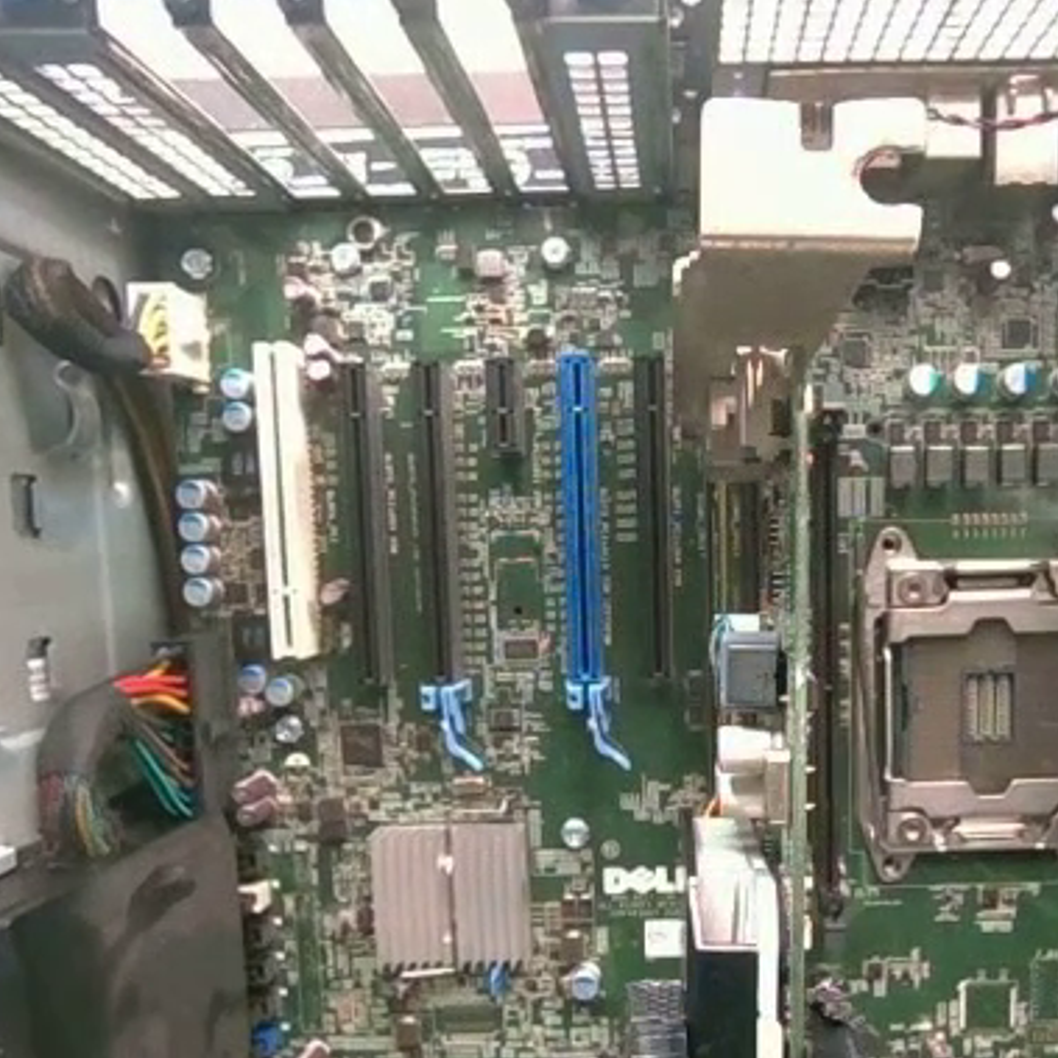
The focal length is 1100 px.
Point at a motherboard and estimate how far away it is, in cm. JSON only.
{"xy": [506, 609], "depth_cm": 31.6}
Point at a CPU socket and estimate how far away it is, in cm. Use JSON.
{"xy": [984, 718], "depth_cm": 31.8}
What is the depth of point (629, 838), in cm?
32.4
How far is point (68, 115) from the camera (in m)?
0.233
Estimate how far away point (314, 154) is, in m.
0.267
